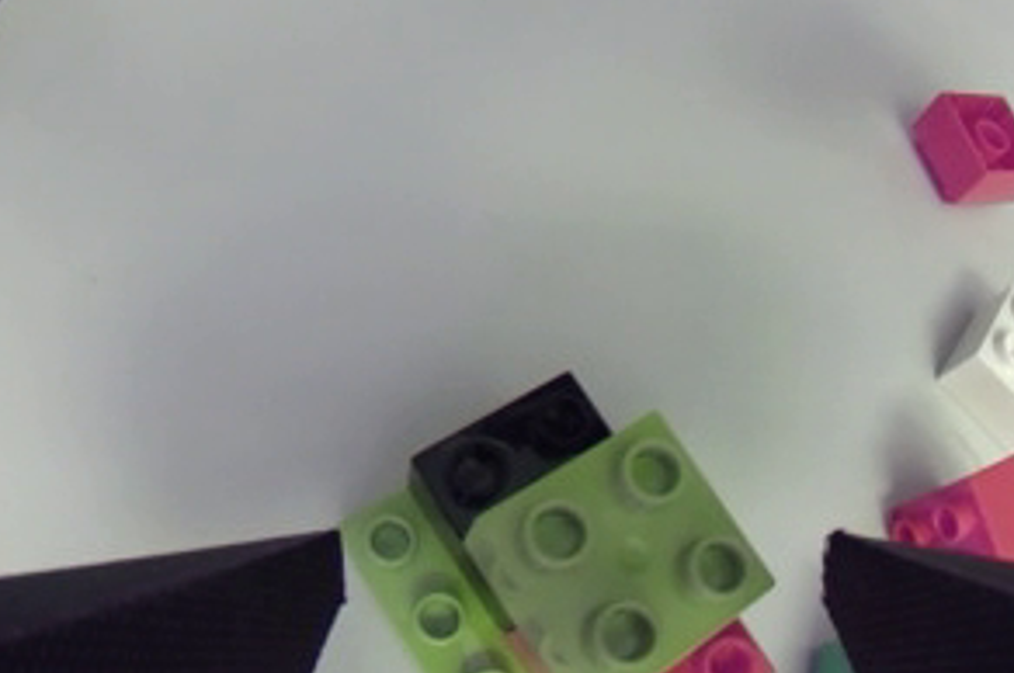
Question: Numbering the items starting from the image's left edge, which gets number 1, the long green brick at [421, 581] or the magenta brick at [977, 150]?
Answer: the long green brick

Question: Starting above the long green brick at [421, 581], does the gripper need to move left in the image to reach the square lime brick at [612, 556]?
Answer: no

Question: If x runs from the photo's left edge rightward, is the square lime brick at [612, 556]'s x minus the magenta brick at [977, 150]'s x negative?
Answer: yes

Question: Towing the long green brick at [421, 581] and the magenta brick at [977, 150] away from the lens together, is the magenta brick at [977, 150] the trailing one?
Answer: no

Question: Suppose a depth sensor's output is colored so far things are bright and near things are dark. Which of the magenta brick at [977, 150] or the long green brick at [421, 581] shows up brighter?
Answer: the magenta brick

Question: Suppose the image is rotated 180 degrees. Which of the long green brick at [421, 581] or the magenta brick at [977, 150] would end up nearer the bottom edge?
Answer: the magenta brick

